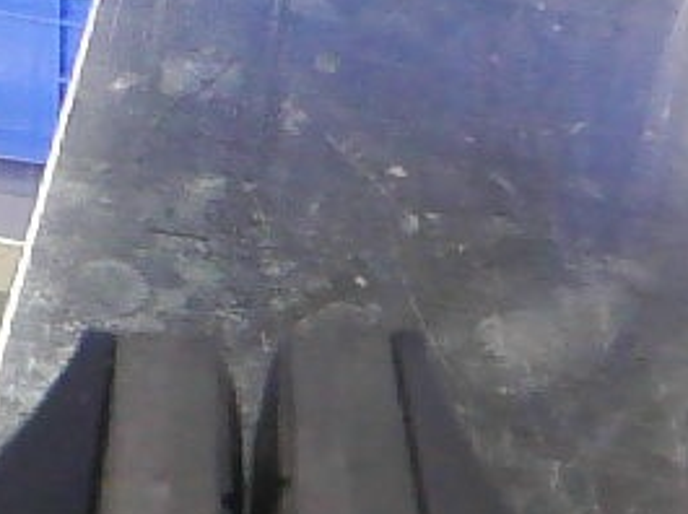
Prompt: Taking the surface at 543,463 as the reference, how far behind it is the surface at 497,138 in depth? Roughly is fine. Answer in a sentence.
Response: That's about 0.06 m.

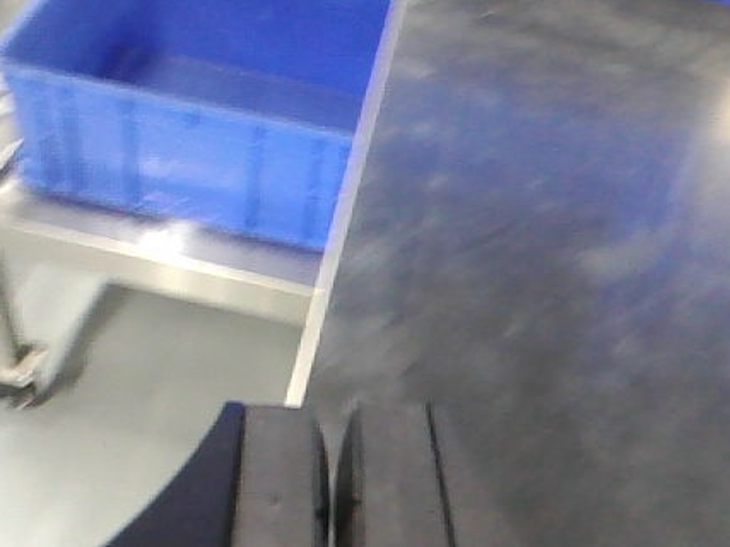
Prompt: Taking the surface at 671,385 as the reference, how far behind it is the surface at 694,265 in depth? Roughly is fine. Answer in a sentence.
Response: That's about 0.05 m.

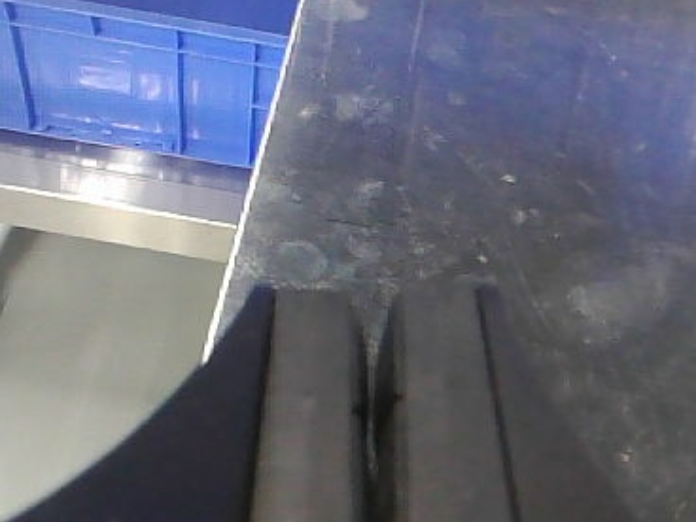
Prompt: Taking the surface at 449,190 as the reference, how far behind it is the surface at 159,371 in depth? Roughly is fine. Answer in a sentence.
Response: That's about 0.84 m.

